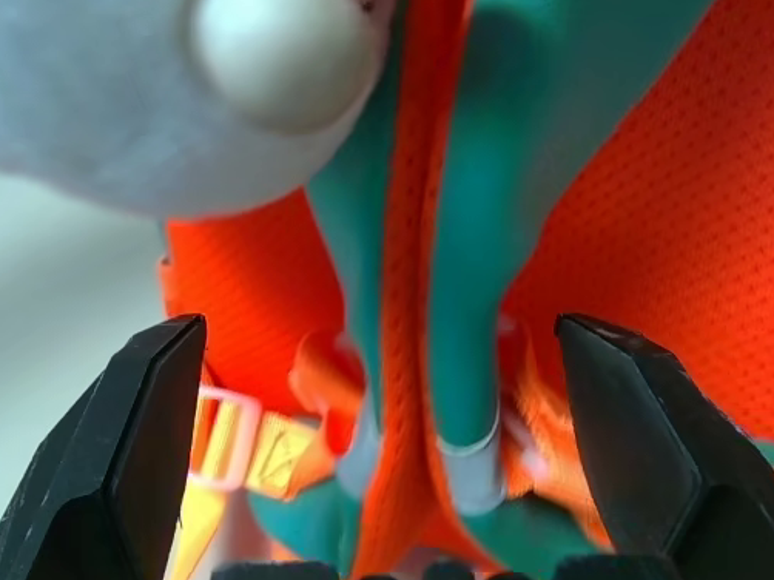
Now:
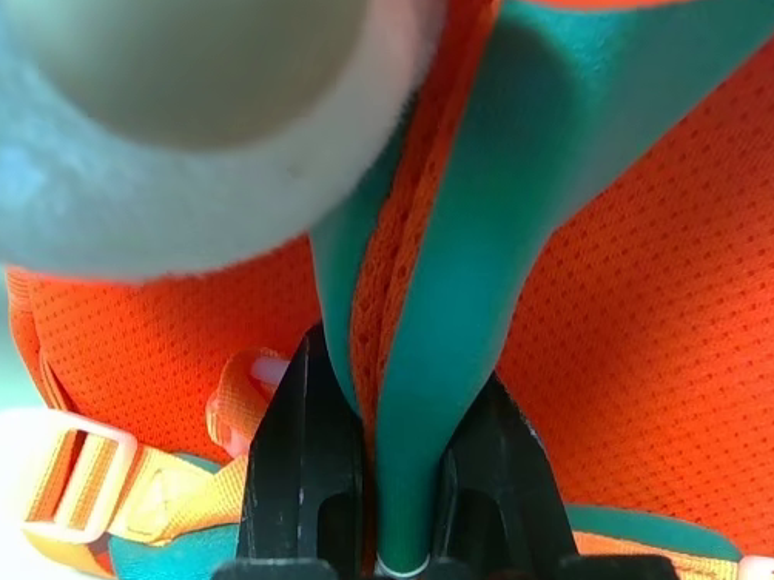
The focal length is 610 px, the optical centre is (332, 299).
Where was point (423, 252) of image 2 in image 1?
moved
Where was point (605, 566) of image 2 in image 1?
on the gripper
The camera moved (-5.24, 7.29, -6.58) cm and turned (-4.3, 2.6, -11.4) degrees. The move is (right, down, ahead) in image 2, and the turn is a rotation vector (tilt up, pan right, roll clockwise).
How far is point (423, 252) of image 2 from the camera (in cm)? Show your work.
In image 1: it moved, so can't triangulate
Estimated depth ≈ 7.0 cm
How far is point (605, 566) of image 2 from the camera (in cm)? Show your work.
In image 1: it moves with the camera, so can't triangulate
Estimated depth ≈ 6.6 cm
